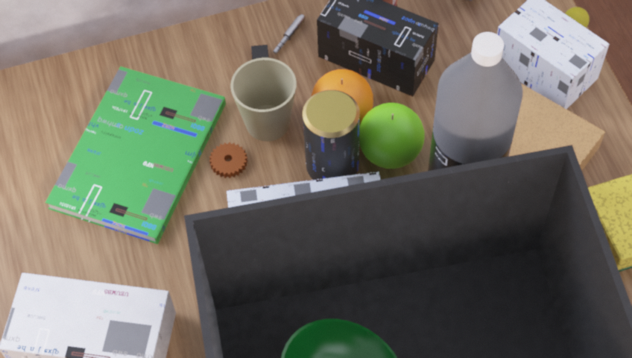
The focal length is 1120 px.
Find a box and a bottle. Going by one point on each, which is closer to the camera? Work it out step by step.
Box: pixel (378, 42), depth ≈ 138.7 cm
Bottle: pixel (475, 107), depth ≈ 112.9 cm
Compare the depths: 112.9 < 138.7
Closer to the camera: bottle
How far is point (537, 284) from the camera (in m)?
1.299
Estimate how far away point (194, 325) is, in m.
1.287
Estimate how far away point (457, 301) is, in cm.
129.0
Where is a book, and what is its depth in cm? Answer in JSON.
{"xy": [137, 154], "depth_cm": 138.7}
